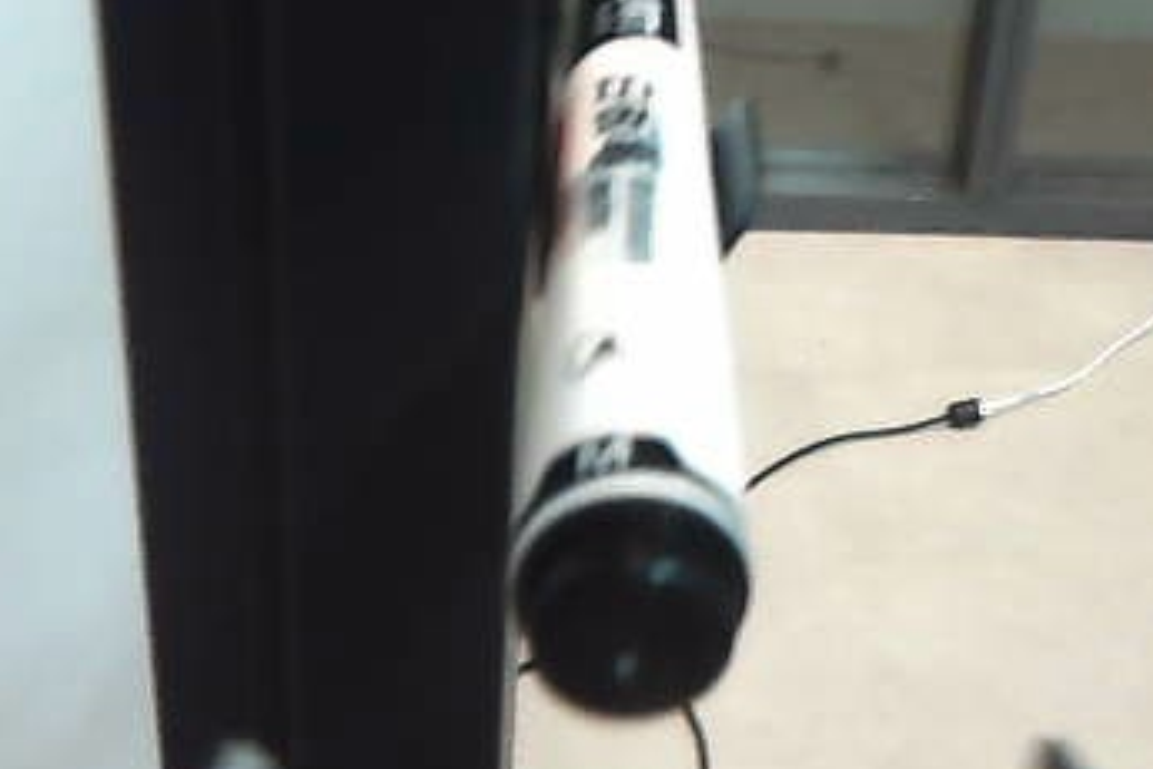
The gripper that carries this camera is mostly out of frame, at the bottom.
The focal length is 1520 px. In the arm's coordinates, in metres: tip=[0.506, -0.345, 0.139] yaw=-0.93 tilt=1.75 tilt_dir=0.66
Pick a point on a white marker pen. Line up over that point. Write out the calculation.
White marker pen: pixel (633, 346)
Going straight down, the gripper lands at: (649, 764)
Gap right in the picture ≈ -0.005 m
Gap up in the picture ≈ 0.021 m
Picture right, in the arm's axes = (cos(yaw), sin(yaw)) = (cos(-0.93), sin(-0.93)) = (0.598, -0.802)
Picture up, in the arm's axes = (-sin(yaw), cos(yaw)) = (0.802, 0.598)
Move = gap right · picture right + gap up · picture up = -0.005 · (0.598, -0.802) + 0.021 · (0.802, 0.598) = (0.014, 0.017) m
Target = tip + move = (0.506, -0.345) + (0.014, 0.017) = (0.520, -0.328) m
Length of the move = √(0.014² + 0.017²) = 0.022 m
Lined up already (within 0.02 m)? 0.022 ≥ 0.02, so no
